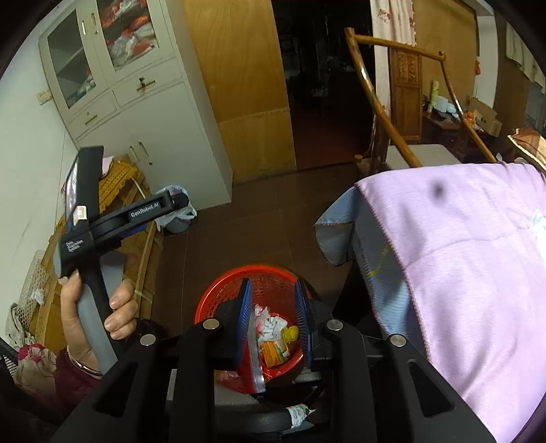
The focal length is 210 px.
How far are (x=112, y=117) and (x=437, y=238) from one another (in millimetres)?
1313

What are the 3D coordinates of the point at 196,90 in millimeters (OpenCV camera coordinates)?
(-407, -743, 859)

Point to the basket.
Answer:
(222, 296)

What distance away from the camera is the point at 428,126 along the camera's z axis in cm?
113.6

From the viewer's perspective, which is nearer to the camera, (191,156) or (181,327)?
(181,327)

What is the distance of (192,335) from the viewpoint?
0.220 ft

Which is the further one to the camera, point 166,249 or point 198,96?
point 166,249

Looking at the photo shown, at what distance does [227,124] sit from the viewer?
4.251 feet

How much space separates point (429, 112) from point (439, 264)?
72.46 inches

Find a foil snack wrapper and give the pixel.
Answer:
(254,358)

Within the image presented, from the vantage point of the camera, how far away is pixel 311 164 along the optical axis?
5.493 feet

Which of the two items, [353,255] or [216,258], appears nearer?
[353,255]

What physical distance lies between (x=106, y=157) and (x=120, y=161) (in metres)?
0.161

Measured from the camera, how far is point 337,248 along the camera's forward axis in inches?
11.62

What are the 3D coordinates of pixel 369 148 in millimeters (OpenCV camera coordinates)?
(825, -734, 1599)

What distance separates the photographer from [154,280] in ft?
3.328

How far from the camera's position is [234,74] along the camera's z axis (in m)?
1.037

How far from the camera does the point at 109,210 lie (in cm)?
72.8

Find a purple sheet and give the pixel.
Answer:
[478, 272]

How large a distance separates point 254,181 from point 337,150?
2.845 feet
